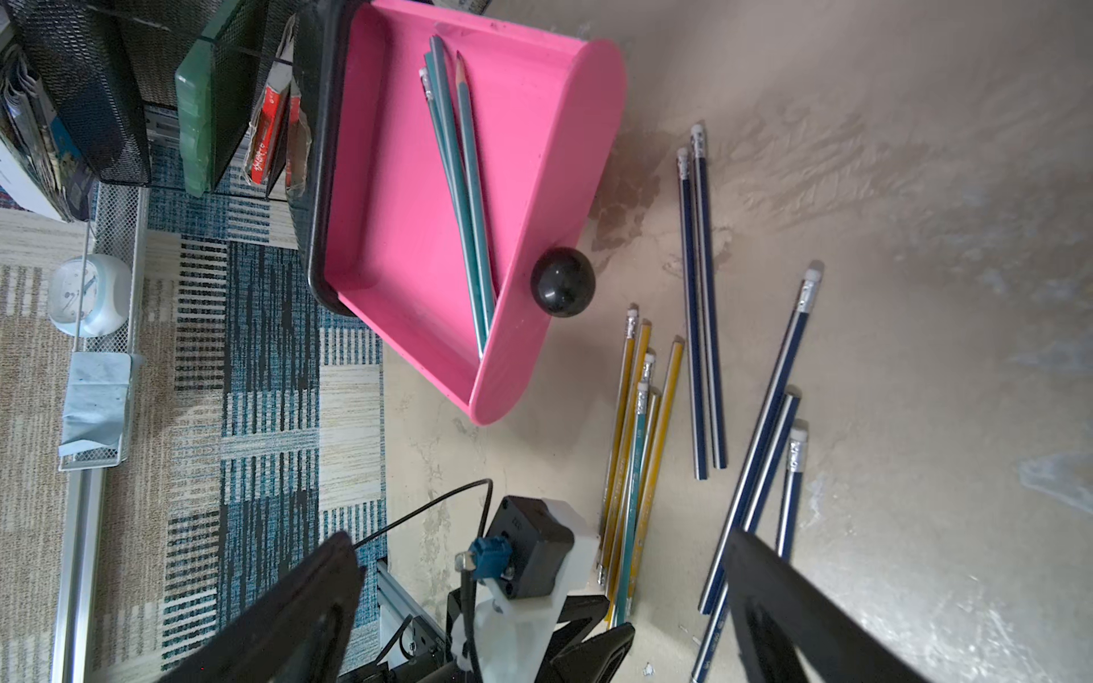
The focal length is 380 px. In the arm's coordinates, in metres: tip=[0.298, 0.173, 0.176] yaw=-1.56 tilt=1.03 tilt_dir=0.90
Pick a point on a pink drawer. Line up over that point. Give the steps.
Pink drawer: at (402, 207)
Where the gripper would land: (794, 471)
Offset right in the picture ≈ -0.187 m
Offset up in the picture ≈ 0.154 m
Picture right, in the arm's axes = (cos(yaw), sin(yaw)) = (cos(-1.56), sin(-1.56)) = (0.011, -1.000)
Picture up, in the arm's axes = (-sin(yaw), cos(yaw)) = (1.000, 0.011)
Move = offset right × picture right + offset up × picture up = -0.187 × (0.011, -1.000) + 0.154 × (1.000, 0.011) = (0.152, 0.189) m
Goal = tip + move = (0.298, 0.173) + (0.152, 0.189) = (0.450, 0.362) m
Distance to move = √(0.152² + 0.189²) = 0.243 m
Already lined up (within 0.02 m)? 0.243 ≥ 0.02, so no
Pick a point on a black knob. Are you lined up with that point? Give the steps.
Black knob: at (561, 281)
Where the gripper would land: (794, 471)
Offset right in the picture ≈ -0.050 m
Offset up in the picture ≈ 0.083 m
Picture right, in the arm's axes = (cos(yaw), sin(yaw)) = (cos(-1.56), sin(-1.56)) = (0.011, -1.000)
Picture up, in the arm's axes = (-sin(yaw), cos(yaw)) = (1.000, 0.011)
Move = offset right × picture right + offset up × picture up = -0.050 × (0.011, -1.000) + 0.083 × (1.000, 0.011) = (0.082, 0.051) m
Goal = tip + move = (0.298, 0.173) + (0.082, 0.051) = (0.380, 0.224) m
Distance to move = √(0.082² + 0.051²) = 0.097 m
Lined up (within 0.02 m)? 0.097 ≥ 0.02, so no
